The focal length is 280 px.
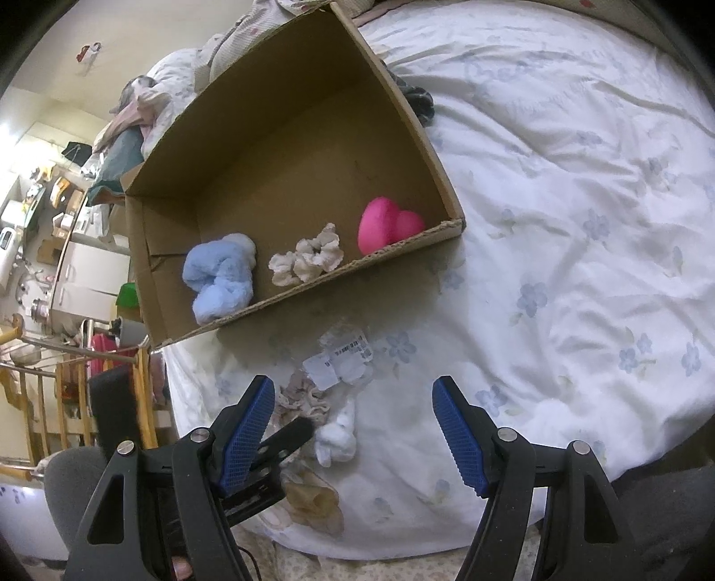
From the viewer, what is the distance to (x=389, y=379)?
0.192 metres

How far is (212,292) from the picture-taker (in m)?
0.222

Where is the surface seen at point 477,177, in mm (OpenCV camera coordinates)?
(97, -105, 185)

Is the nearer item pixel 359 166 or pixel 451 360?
pixel 451 360

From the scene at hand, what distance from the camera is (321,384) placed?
0.649 feet

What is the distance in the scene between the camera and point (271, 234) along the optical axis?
0.836 feet

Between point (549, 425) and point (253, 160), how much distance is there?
1.151 feet

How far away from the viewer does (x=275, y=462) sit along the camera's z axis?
145mm

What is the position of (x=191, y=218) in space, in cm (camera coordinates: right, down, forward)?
(-20.9, -11.6, 29.1)

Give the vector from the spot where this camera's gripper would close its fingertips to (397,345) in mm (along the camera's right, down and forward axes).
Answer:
(29, -11, 66)

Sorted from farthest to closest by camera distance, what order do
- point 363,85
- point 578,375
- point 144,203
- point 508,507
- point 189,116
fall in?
point 144,203 > point 363,85 > point 189,116 > point 578,375 > point 508,507

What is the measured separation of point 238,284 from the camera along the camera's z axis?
9.15 inches

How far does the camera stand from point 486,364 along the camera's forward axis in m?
0.160

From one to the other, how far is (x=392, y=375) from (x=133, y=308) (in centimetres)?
227.3

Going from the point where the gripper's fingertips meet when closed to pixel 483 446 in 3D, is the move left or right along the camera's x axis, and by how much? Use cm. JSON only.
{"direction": "right", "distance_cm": 3.7}

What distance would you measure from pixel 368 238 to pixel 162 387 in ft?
5.291

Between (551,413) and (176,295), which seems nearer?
(551,413)

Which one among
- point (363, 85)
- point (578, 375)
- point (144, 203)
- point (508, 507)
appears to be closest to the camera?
point (508, 507)

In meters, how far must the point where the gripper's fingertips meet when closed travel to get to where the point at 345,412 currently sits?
0.071

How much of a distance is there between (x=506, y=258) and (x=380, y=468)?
17.4 centimetres

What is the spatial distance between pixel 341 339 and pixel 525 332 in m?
0.134

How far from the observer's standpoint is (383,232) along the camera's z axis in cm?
17.4

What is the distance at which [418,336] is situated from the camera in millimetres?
188

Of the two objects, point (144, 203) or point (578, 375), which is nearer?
point (578, 375)

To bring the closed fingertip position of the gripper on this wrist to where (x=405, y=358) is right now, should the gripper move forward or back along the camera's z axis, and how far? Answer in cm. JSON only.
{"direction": "forward", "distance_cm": 6.1}

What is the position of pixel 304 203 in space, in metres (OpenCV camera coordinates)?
(-0.047, -0.097, 0.235)

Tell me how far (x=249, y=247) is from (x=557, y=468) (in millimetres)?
275
